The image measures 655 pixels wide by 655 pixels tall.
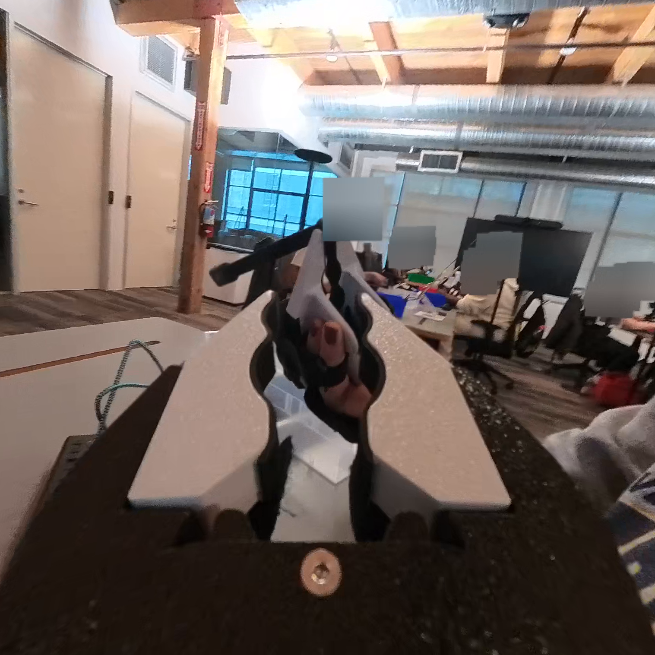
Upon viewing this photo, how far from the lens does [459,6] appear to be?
2.243 meters

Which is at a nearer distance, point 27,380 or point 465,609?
point 465,609

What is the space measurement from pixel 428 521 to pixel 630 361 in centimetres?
484.2

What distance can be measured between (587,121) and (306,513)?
517.3 centimetres

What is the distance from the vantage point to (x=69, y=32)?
331.3 cm

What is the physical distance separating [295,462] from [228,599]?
15.54 inches

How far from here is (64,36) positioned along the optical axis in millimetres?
3289

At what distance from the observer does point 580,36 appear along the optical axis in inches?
142.48

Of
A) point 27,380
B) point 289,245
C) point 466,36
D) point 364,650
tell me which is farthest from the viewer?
point 466,36

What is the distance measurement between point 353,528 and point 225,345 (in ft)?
0.999

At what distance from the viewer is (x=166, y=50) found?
13.990ft

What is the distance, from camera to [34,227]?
346.8 centimetres

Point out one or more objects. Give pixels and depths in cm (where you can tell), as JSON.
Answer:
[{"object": "black USB cable", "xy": [257, 257]}, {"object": "teal braided cable", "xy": [118, 378]}, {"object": "grey sleeve", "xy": [620, 454], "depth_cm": 30.8}, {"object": "black hub", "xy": [75, 450]}]

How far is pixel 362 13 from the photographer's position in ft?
8.087

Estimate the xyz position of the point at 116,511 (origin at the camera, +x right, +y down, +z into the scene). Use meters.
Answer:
(-0.037, 0.032, 0.059)

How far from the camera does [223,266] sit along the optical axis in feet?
0.867

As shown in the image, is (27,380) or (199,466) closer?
(199,466)

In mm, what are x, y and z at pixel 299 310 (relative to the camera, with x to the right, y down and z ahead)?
(-19, -11, 231)
